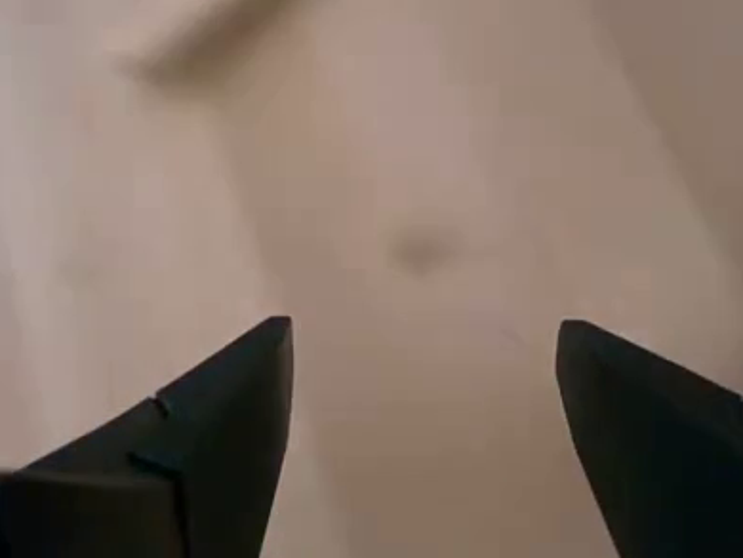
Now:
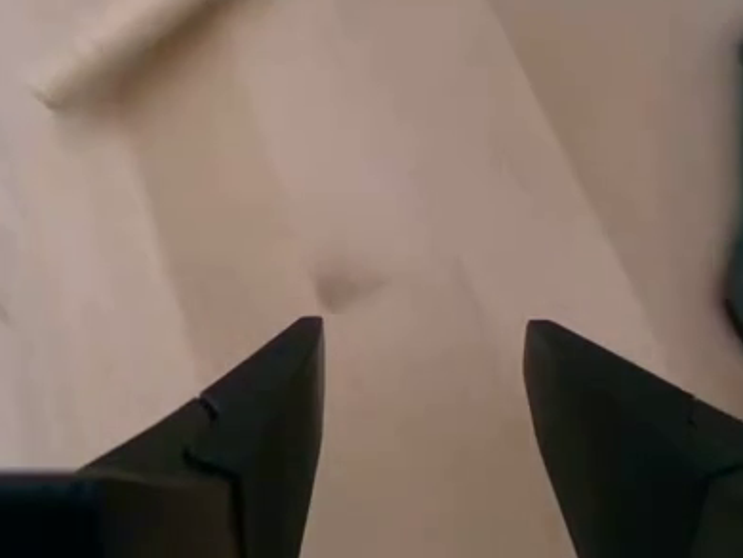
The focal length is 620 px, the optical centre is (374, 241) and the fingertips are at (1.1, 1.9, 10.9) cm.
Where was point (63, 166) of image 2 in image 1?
[146, 135]
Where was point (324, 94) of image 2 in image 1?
[402, 63]
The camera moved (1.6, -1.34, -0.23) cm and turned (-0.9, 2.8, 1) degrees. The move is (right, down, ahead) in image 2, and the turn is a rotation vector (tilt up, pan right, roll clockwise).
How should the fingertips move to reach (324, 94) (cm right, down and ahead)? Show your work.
In image 1: (402, 63)
Lens distortion: small
Without the rotation = (402, 63) rotated by (0.9, -2.8, -1) degrees = (369, 52)
Parallax in x = 369 - 324 = 45 px
Pixels from centre = 369 - 374 = -5 px
Depth = (focal length * move right - pixels from centre * move ahead) / parallax = (620 * 1.6 - (-5) * (-0.23)) / 45 = (992 - 1.15) / 45 = 990.85 / 45 = 22.0 cm
Right of the camera = (x - centre x) * depth / focal length = (324 - 374) * 22.0 / 620 = -1.8 cm
Down from the camera = (y - centre y) * depth / focal length = (94 - 241) * 22.0 / 620 = -5.2 cm
Offset = (right, down, depth) - fingertips = (-1.8, -5.2, 22.0) - (1.1, 1.9, 10.9) = (-2.9, -7.1, 11.1) cm
Between the fingers? no
